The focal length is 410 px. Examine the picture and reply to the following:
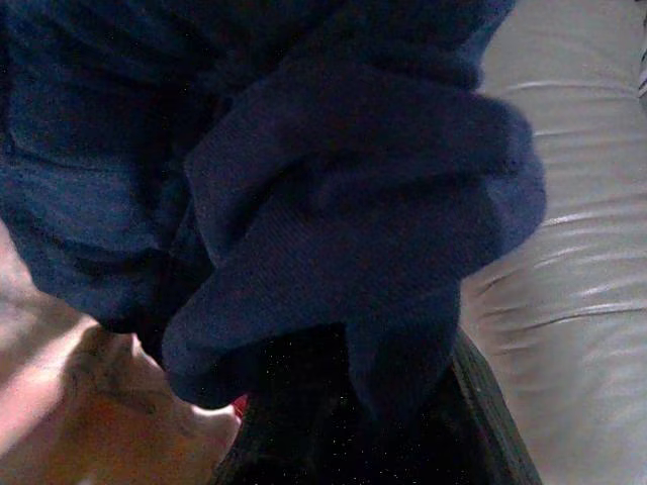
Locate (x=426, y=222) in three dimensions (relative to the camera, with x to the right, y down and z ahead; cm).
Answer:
(1.4, -0.2, 5.4)

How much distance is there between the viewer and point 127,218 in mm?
99

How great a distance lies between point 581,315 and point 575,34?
27.3cm

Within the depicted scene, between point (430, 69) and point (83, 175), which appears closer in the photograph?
point (430, 69)

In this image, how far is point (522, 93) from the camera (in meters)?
0.378

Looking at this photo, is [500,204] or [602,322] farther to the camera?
[602,322]

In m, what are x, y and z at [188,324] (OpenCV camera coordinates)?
(-0.021, 0.013, 0.064)

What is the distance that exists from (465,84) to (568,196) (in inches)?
13.09

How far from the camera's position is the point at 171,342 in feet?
0.224

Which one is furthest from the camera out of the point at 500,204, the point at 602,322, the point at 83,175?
the point at 602,322

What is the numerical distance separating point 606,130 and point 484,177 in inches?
15.46

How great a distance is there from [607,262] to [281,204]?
342 millimetres

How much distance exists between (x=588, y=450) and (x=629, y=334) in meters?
0.086

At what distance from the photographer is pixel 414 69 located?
0.188ft

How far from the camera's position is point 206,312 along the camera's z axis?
61 mm

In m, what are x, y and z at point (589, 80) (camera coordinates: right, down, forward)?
(0.249, -0.149, 0.376)

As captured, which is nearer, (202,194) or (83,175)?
(202,194)

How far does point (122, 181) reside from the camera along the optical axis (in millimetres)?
92

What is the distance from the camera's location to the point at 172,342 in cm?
6.8

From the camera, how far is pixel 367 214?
5.5 centimetres

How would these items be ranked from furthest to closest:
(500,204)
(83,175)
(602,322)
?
(602,322)
(83,175)
(500,204)

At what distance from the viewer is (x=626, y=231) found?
0.321 meters

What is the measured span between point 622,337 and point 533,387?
73 millimetres
